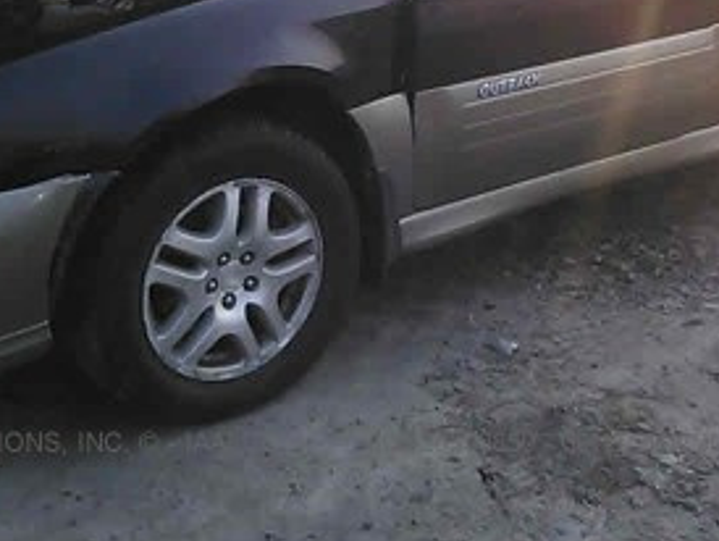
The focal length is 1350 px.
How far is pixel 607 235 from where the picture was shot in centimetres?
458

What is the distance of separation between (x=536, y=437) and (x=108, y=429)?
1.05m

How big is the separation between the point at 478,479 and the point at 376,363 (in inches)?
24.2

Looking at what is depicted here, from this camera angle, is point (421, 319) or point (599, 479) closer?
point (599, 479)

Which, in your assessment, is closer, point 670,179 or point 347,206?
point 347,206

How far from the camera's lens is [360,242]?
359 centimetres

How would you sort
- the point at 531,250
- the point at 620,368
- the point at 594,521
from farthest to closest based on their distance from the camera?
the point at 531,250, the point at 620,368, the point at 594,521

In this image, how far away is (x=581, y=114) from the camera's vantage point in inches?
155

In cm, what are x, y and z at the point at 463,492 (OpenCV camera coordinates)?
(24, 50, 314)

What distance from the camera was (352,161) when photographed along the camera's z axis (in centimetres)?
353

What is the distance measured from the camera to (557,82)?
152 inches

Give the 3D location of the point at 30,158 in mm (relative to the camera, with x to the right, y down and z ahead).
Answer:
(-716, -242, 2917)

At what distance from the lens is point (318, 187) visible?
3.39m

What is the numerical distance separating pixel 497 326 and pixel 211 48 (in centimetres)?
130

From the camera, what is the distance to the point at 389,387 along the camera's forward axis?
3.60 m

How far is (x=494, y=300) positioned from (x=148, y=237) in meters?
1.34

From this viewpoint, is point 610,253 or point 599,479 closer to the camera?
point 599,479

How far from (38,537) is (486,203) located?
155cm

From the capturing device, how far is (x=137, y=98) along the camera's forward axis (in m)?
3.01

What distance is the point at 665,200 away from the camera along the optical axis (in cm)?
490

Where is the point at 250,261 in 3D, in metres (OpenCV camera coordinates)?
(-0.27, -0.02, 3.33)

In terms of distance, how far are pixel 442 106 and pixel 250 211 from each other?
655mm

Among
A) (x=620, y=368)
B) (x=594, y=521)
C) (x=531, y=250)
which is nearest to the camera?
(x=594, y=521)
